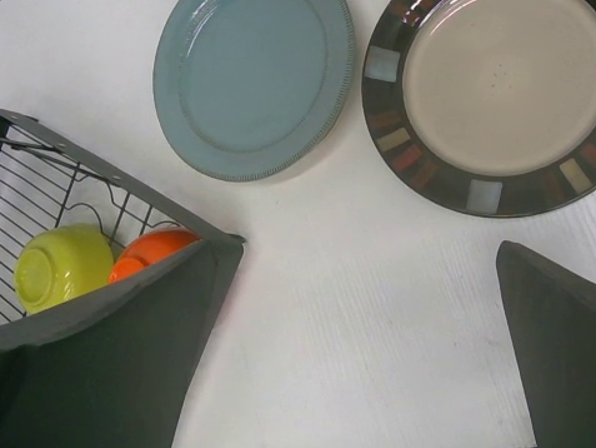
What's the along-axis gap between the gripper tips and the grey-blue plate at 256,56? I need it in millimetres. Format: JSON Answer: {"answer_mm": 321}
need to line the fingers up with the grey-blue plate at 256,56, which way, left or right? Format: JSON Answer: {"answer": "left"}
